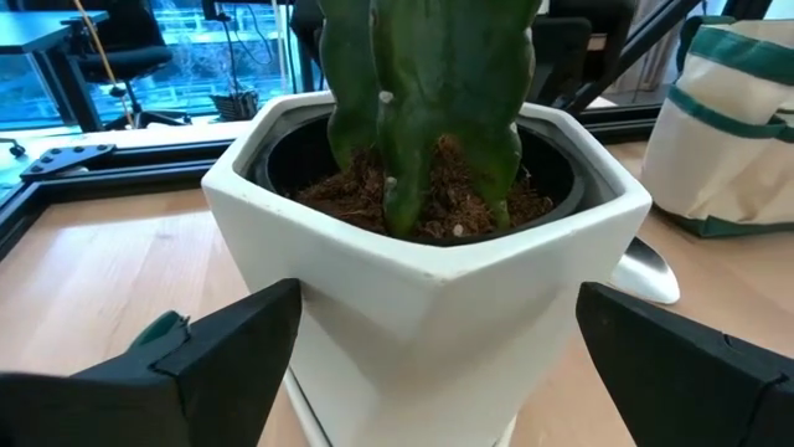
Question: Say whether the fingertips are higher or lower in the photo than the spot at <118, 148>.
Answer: lower

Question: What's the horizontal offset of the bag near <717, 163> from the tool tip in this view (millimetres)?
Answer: right by 220 millimetres

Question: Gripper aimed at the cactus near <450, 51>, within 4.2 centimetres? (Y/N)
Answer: N

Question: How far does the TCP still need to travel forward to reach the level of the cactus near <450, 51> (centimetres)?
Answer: approximately 0.8 centimetres

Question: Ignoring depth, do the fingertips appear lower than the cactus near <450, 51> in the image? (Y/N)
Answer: Y

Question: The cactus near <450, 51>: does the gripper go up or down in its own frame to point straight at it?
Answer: up

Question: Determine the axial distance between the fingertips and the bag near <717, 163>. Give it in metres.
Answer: approximately 0.192 metres

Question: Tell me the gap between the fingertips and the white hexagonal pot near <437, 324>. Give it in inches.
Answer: approximately 0.8 inches

